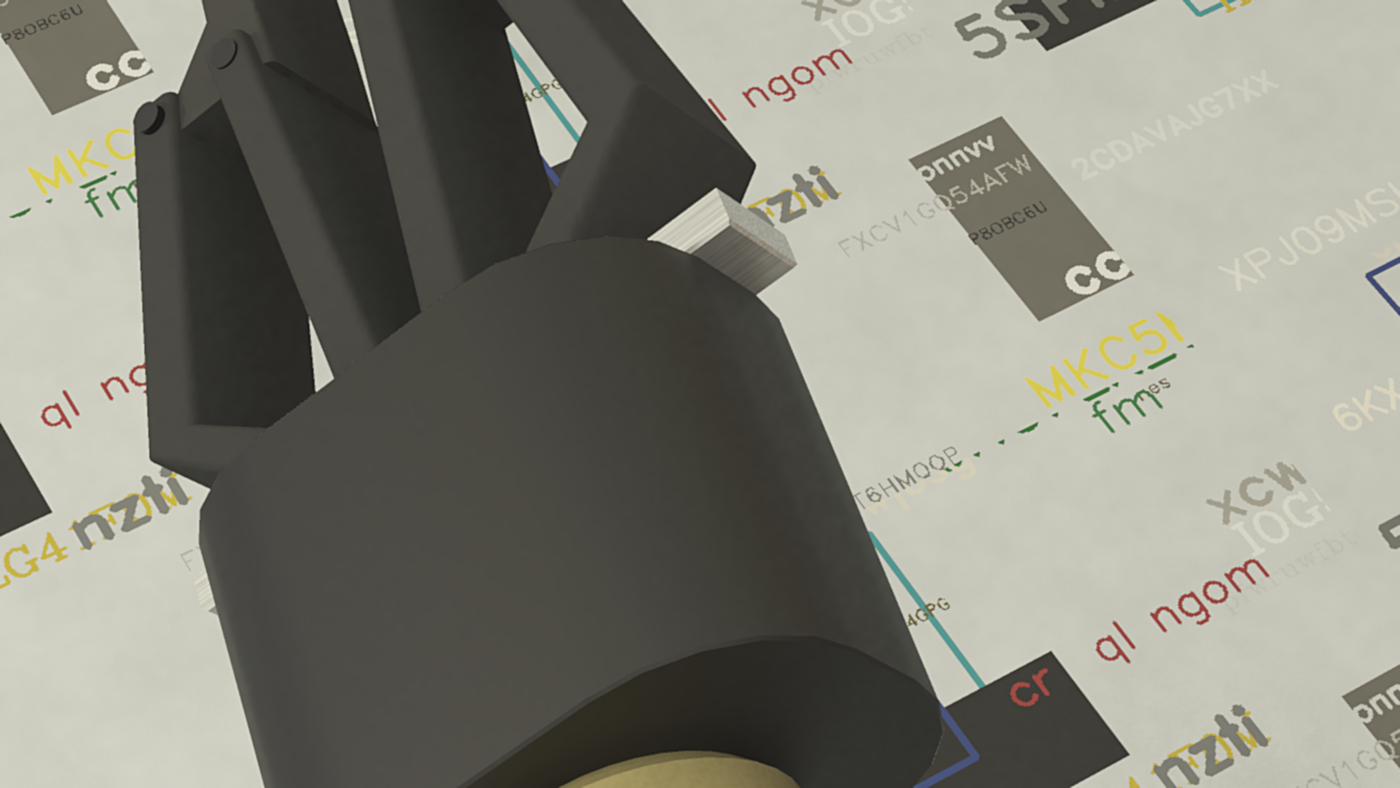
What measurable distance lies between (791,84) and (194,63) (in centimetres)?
113.2

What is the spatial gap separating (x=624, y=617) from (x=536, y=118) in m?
1.22

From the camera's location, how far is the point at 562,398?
0.38m

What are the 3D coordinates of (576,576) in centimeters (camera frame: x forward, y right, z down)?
(36.8, -1.4, 2.0)

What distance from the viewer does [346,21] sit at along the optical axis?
5.260 feet

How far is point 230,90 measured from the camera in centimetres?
45.2

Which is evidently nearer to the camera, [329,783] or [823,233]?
[329,783]

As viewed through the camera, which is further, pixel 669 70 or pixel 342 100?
pixel 342 100

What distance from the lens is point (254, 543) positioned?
400mm

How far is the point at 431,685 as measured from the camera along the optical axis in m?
0.37

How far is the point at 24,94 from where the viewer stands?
5.164ft

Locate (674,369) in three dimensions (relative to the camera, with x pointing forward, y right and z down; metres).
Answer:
(0.385, -0.003, -0.003)

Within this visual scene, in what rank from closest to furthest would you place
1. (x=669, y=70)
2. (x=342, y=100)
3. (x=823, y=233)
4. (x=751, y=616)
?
(x=751, y=616) → (x=669, y=70) → (x=342, y=100) → (x=823, y=233)

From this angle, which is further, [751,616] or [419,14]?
[419,14]

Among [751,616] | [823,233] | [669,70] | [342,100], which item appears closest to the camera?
[751,616]

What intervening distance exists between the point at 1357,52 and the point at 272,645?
128.0 cm

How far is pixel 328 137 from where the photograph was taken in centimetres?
45.6

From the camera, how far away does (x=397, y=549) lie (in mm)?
385

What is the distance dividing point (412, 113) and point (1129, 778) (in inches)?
38.91

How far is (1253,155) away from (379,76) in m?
1.17

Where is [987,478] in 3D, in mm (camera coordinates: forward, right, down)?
(1458, 127, 37)

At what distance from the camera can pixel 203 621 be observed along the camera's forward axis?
1410 millimetres

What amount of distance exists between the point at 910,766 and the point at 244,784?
1.00 m
